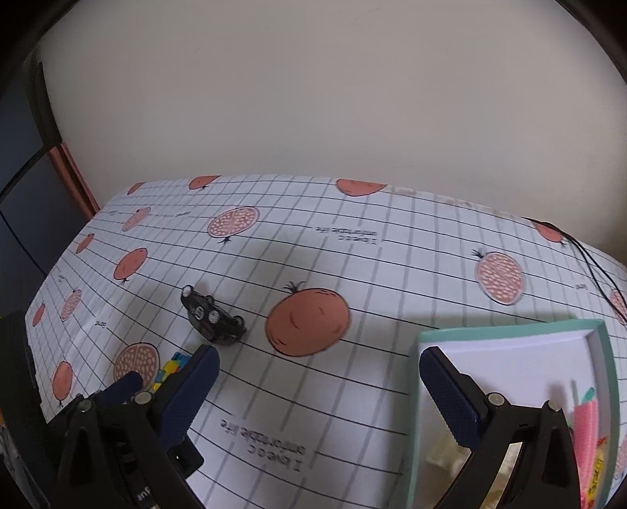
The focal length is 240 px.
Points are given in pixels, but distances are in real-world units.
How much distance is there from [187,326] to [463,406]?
0.228m

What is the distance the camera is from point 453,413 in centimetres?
6.4

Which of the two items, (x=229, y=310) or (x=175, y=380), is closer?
(x=175, y=380)

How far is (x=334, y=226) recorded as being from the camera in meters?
0.272

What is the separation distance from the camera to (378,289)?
0.681 feet

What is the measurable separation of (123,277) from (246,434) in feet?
0.936

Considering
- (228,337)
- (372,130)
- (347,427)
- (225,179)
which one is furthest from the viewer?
(225,179)

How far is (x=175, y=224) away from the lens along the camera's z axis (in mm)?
334

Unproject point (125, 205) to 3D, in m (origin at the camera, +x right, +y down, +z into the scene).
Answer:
(-0.459, -0.132, 0.455)

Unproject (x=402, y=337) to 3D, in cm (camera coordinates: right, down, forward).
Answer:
(7.0, 6.4, 17.3)

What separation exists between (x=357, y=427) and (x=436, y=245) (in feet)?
0.627

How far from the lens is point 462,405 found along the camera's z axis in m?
0.060

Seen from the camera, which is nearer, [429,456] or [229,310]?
[429,456]

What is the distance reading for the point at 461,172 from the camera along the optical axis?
0.287 metres

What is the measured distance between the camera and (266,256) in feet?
0.833

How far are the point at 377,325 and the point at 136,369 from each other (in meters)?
0.237

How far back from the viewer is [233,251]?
0.879 ft
